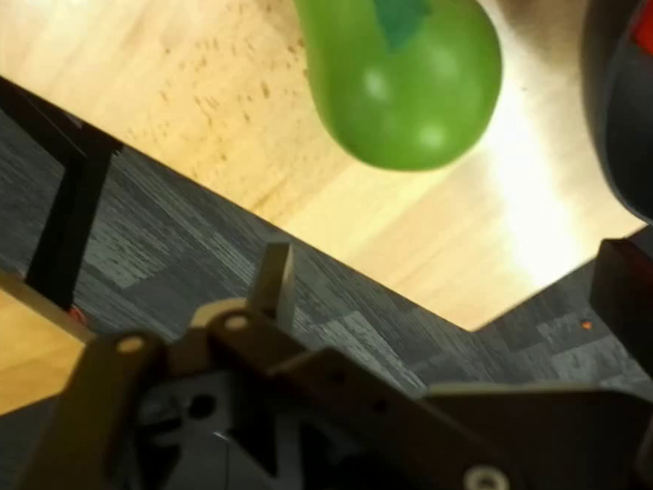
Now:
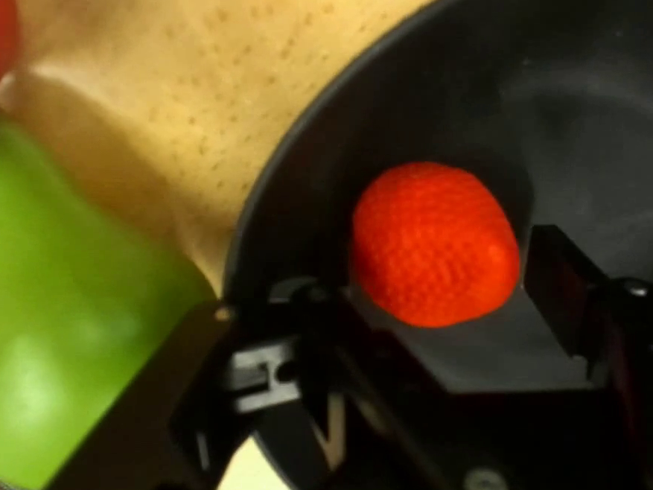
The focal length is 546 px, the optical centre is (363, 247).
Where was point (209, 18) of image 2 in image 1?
out of view
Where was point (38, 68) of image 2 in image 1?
out of view
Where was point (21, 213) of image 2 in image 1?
out of view
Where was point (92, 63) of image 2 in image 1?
out of view
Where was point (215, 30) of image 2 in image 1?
out of view
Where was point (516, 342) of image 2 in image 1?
out of view
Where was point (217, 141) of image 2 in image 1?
out of view
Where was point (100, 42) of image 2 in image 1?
out of view
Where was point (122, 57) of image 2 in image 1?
out of view
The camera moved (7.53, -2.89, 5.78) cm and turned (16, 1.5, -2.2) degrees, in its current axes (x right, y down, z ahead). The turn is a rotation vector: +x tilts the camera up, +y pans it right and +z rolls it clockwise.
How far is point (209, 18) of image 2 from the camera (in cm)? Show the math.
Same point in image 1: out of view, so can't triangulate
Depth by eye: about 13.7 cm
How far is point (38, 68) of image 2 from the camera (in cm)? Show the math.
Same point in image 1: out of view, so can't triangulate
Depth by eye: about 13.7 cm
